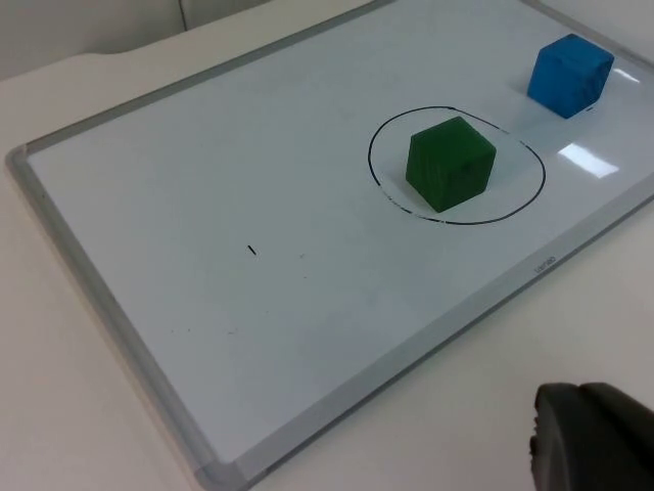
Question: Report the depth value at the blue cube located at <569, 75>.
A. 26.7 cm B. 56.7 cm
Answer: B

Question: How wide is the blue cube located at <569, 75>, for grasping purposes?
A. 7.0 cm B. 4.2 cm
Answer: A

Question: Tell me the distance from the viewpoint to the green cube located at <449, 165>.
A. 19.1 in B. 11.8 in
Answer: A

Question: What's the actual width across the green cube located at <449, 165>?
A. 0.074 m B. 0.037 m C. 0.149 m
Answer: A

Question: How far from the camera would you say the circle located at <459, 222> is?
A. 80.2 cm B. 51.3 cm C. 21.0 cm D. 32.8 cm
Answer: B

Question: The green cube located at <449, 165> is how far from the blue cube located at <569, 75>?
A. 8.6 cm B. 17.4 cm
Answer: B

